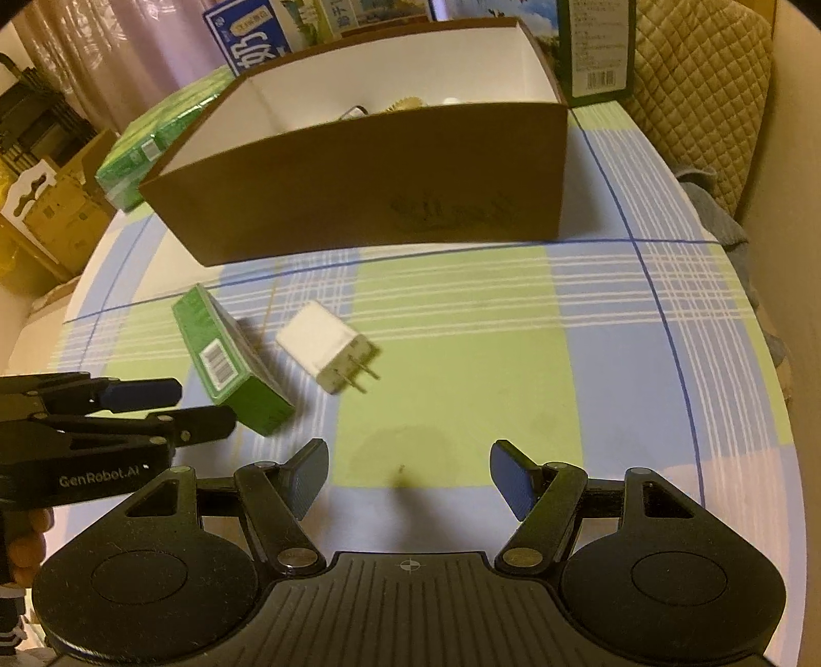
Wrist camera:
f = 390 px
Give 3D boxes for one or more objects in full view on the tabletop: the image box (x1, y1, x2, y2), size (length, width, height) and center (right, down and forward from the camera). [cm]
1. white power adapter: [276, 301, 378, 394], [6.2, 4.0, 2.4], [-5.4, 1.2, 25.1] cm

